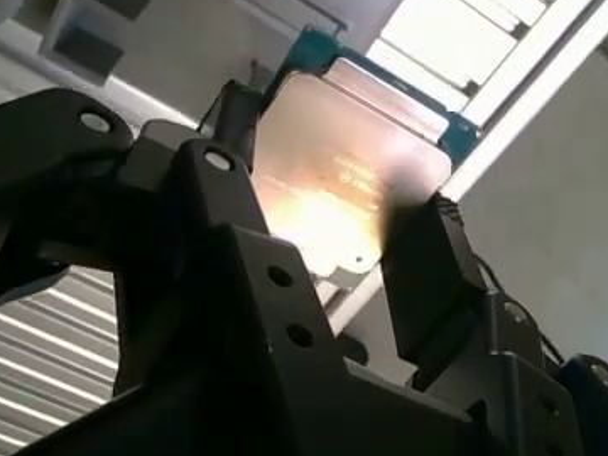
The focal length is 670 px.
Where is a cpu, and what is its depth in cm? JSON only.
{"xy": [340, 151], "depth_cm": 14.0}
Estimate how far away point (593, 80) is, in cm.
126.5
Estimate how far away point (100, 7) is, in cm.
29.7
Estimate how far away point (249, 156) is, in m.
0.13
